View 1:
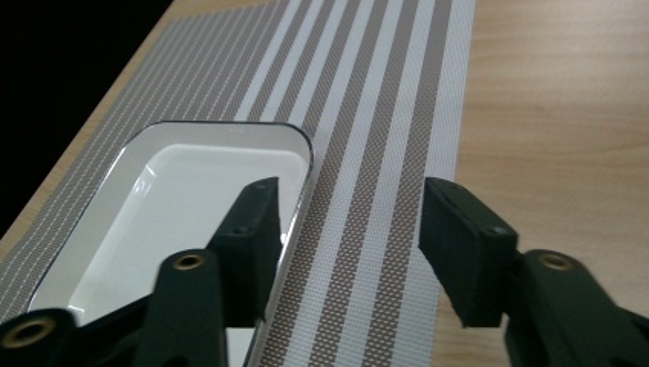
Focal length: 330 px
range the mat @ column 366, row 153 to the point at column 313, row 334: 9.5 cm
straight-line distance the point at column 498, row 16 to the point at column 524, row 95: 6.4 cm
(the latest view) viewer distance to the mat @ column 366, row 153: 18.3 cm
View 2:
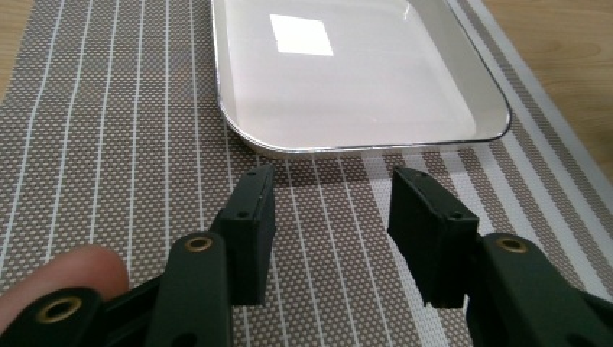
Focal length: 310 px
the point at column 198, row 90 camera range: 15.2 cm
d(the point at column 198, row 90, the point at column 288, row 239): 8.4 cm
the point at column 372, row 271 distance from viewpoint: 12.7 cm
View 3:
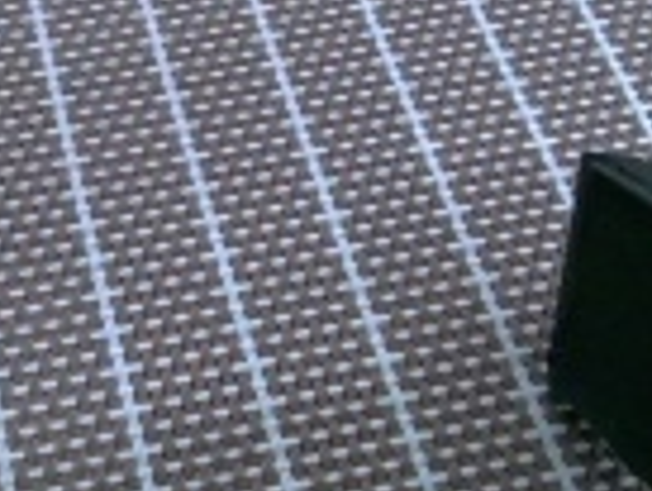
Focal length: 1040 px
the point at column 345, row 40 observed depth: 12.3 cm
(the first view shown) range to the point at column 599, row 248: 12.6 cm
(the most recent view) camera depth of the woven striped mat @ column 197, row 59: 11.8 cm
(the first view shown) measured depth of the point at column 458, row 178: 15.9 cm
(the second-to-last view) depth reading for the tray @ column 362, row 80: 17.8 cm
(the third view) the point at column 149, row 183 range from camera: 11.0 cm
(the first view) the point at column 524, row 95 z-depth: 16.7 cm
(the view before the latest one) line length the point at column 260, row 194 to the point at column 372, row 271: 6.7 cm
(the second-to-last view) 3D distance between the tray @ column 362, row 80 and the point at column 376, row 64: 1.8 cm
